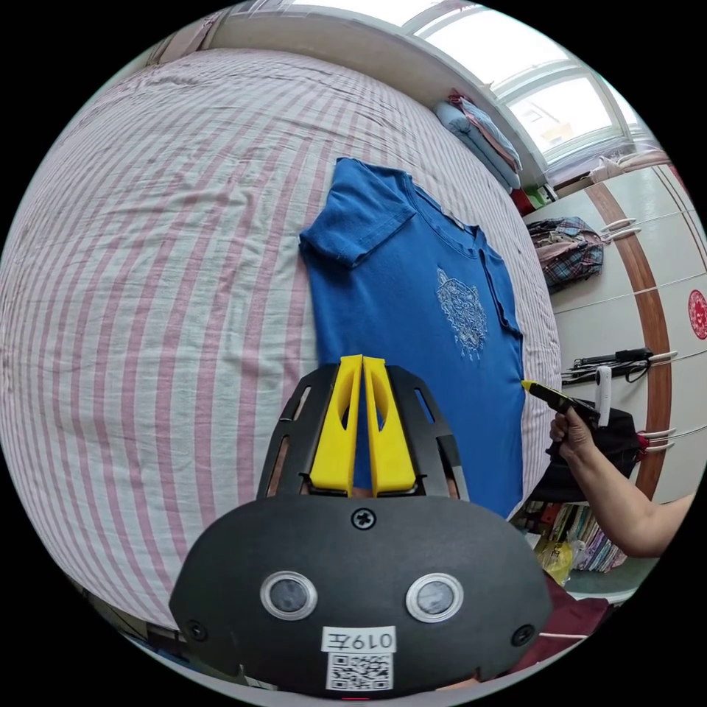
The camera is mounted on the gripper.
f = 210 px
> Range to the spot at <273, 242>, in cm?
about 18.8 cm
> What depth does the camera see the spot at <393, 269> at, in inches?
about 9.4 in
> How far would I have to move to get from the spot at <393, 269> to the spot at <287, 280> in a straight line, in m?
about 0.129 m
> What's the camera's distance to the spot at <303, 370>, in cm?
about 18.1 cm
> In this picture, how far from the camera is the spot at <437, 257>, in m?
about 0.293 m
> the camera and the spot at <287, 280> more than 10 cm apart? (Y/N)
Y
